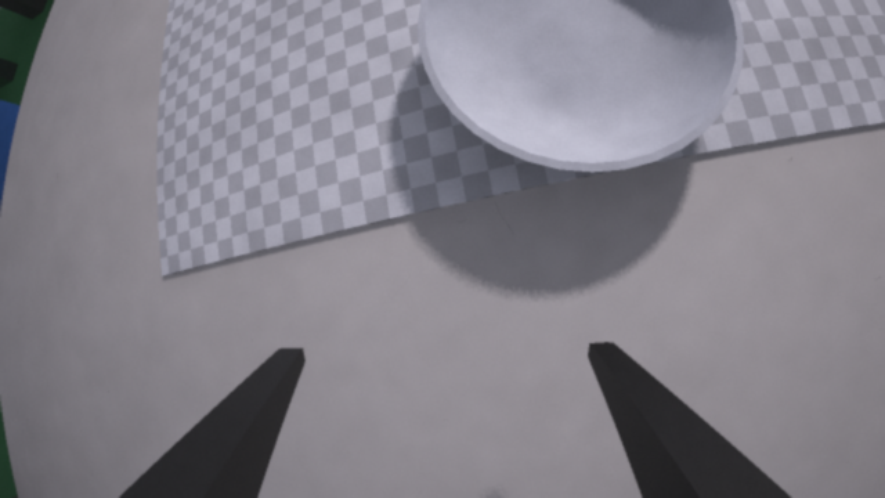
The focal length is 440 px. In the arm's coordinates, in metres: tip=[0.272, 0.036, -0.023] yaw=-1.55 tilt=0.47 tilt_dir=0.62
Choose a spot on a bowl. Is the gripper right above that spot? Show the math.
Bowl: at (584, 75)
Going straight down, the gripper lands at: (490, 326)
Gap right in the image ~ 0.044 m
Gap up in the image ~ 0.101 m
Image right, in the arm's axes = (cos(yaw), sin(yaw)) = (cos(-1.55), sin(-1.55)) = (0.021, -1.000)
Image up, in the arm's axes = (-sin(yaw), cos(yaw)) = (1.000, 0.021)
Move = gap right * image right + gap up * image up = 0.044 * (0.021, -1.000) + 0.101 * (1.000, 0.021) = (0.102, -0.042) m
New position = tip + move = (0.272, 0.036) + (0.102, -0.042) = (0.374, -0.006) m
Length of the move = sqrt(0.102**2 + (-0.042)**2) = 0.110 m
Lined up (within 0.02 m)? 0.110 >= 0.02, so no
